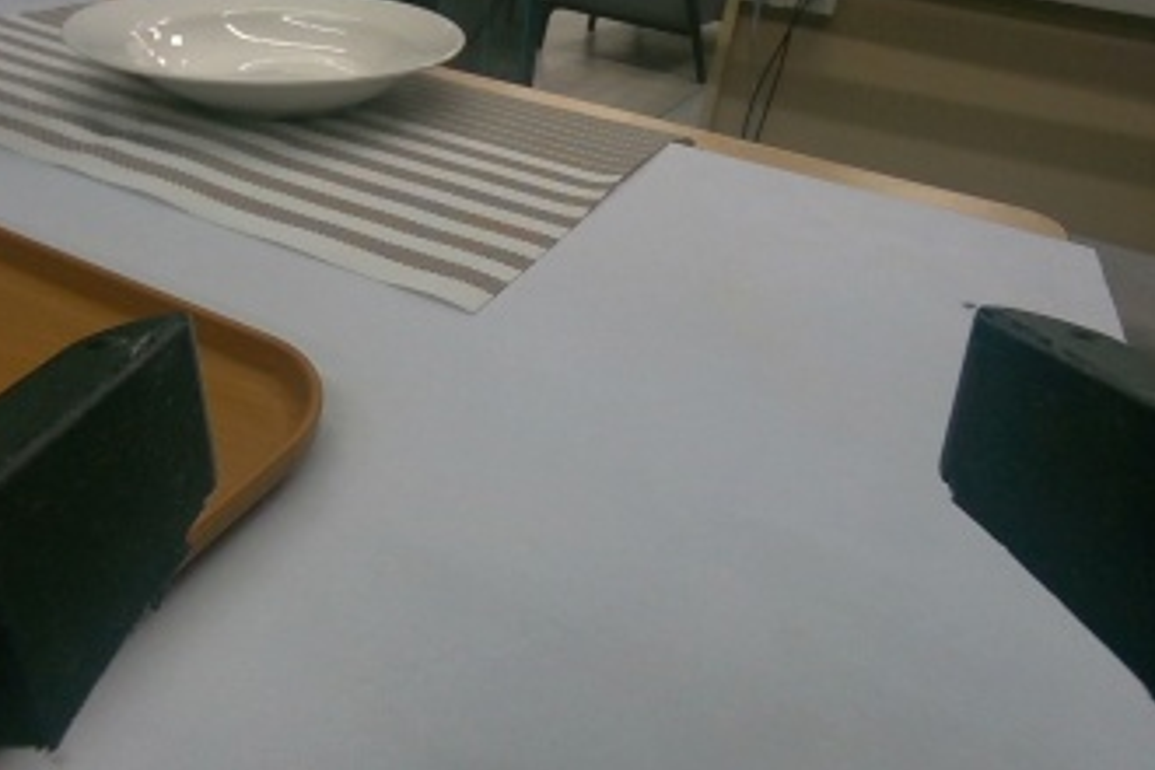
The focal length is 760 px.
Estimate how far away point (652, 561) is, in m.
0.18
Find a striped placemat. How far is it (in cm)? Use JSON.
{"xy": [428, 187], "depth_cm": 34.8}
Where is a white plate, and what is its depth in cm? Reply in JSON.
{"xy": [253, 47], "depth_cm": 47.5}
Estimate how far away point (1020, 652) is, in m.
0.17
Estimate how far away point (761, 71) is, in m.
1.47
